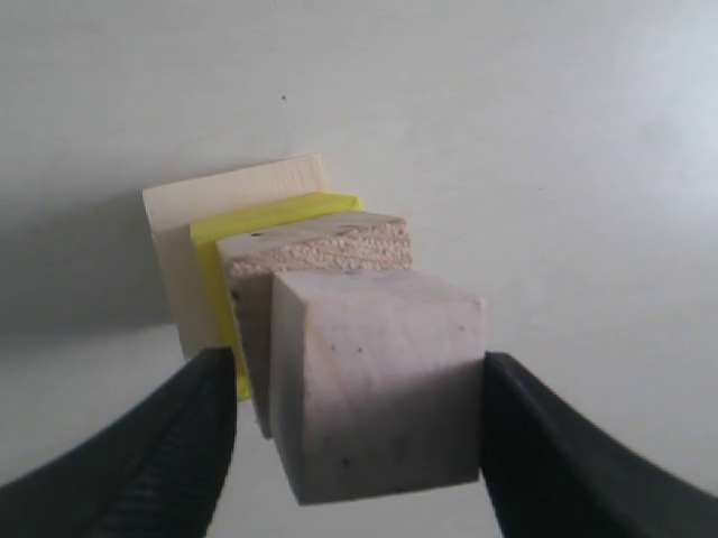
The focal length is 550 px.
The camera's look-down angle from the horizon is 70°.
